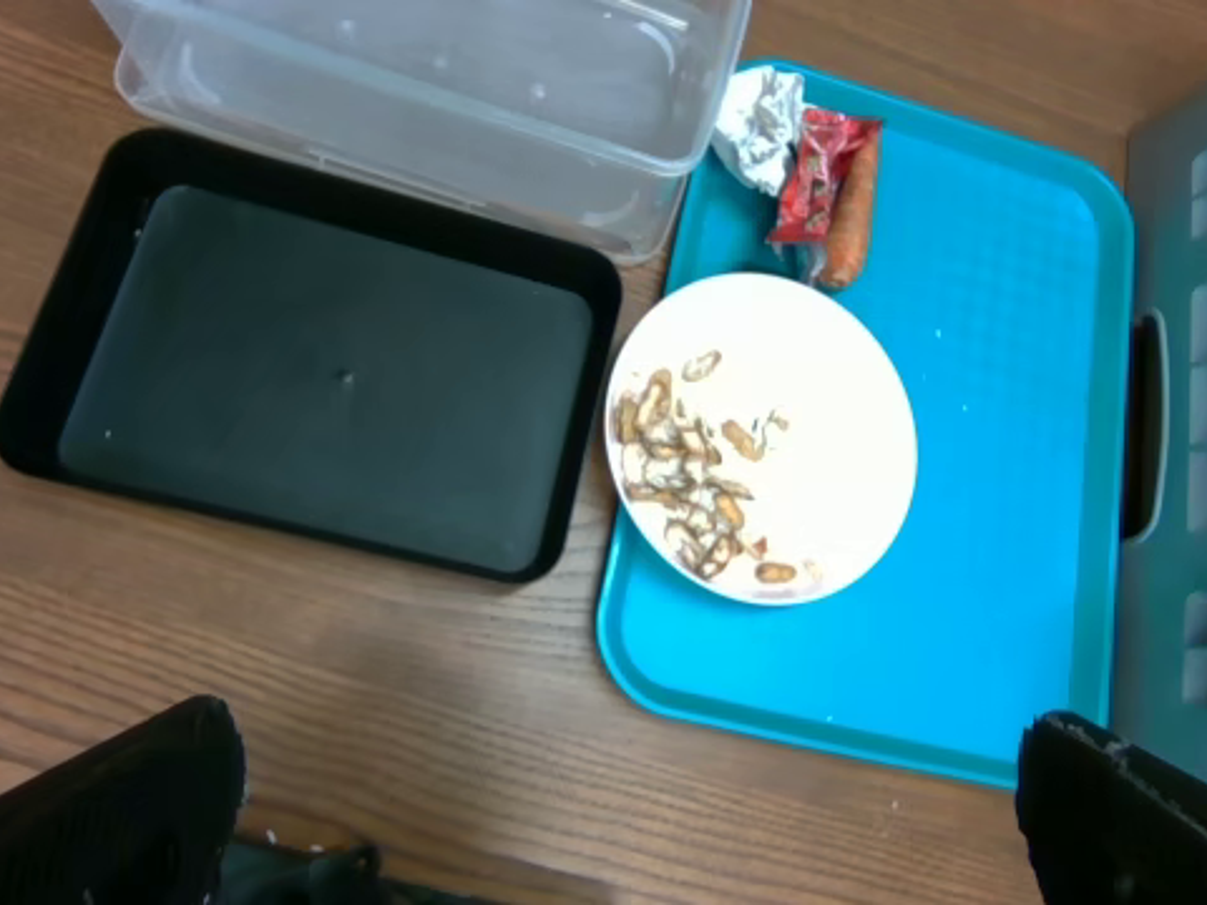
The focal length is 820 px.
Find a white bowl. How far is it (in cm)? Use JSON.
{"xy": [808, 368], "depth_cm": 47.6}
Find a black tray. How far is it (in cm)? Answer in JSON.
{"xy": [310, 378], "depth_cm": 43.8}
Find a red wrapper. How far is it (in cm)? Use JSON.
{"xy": [836, 134], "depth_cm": 50.7}
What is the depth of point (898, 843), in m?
0.444
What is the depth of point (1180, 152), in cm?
53.5
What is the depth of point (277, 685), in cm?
40.3
